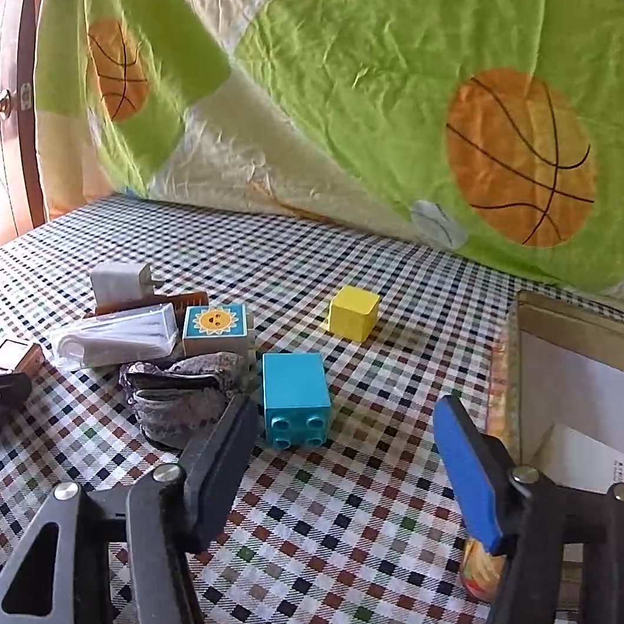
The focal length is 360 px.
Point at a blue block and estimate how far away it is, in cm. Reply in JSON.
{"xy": [298, 411], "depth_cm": 16.2}
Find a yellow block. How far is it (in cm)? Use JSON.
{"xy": [354, 309], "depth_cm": 24.4}
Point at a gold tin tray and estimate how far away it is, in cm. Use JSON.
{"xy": [623, 347], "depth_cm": 22.4}
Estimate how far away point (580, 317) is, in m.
0.23
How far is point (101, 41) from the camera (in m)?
0.31
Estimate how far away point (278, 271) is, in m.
0.33
